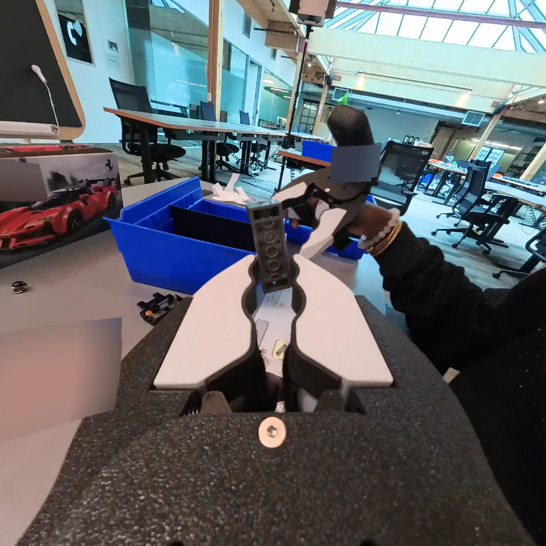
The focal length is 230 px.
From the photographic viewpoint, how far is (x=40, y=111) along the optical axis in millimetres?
384

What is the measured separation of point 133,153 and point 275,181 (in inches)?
94.71

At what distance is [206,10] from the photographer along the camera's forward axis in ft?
14.10

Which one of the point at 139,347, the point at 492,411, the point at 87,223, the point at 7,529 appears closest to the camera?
the point at 139,347

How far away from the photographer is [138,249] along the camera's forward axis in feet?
1.00

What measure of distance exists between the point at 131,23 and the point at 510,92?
24.844 feet

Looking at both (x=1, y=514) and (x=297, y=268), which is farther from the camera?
(x=1, y=514)

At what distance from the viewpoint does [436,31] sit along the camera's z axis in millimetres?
4744

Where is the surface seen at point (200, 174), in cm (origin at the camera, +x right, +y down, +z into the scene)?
(-115.2, -156.4, 364.7)

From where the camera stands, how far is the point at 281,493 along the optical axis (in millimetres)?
41

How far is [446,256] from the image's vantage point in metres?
2.65

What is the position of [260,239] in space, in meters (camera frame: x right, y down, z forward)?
(-0.007, -0.017, 0.118)

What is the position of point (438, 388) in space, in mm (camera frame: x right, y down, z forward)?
(45, 31, 62)

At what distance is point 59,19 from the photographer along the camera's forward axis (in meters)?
3.15

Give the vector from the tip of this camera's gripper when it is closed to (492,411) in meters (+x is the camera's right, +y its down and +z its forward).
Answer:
(0.224, 0.150, 0.090)

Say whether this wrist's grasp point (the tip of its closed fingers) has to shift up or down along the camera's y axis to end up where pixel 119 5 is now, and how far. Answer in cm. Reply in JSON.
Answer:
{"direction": "up", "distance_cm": 429.8}

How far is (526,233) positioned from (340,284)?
18.789 ft

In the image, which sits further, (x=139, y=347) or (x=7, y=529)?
(x=7, y=529)

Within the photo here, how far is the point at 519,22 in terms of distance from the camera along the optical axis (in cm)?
387.0

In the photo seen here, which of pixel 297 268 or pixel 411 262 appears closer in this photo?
pixel 297 268

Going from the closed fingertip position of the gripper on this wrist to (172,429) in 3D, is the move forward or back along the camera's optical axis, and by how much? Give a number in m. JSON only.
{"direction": "back", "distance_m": 0.094}

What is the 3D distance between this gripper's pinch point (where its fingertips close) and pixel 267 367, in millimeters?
162

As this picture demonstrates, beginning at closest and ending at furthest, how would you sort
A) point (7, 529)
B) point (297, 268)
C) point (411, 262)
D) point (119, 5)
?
point (297, 268) → point (7, 529) → point (411, 262) → point (119, 5)

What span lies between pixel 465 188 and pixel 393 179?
5.336 feet

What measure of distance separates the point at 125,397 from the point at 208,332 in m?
0.03

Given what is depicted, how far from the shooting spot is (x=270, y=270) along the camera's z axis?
0.405ft

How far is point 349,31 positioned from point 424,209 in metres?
4.26
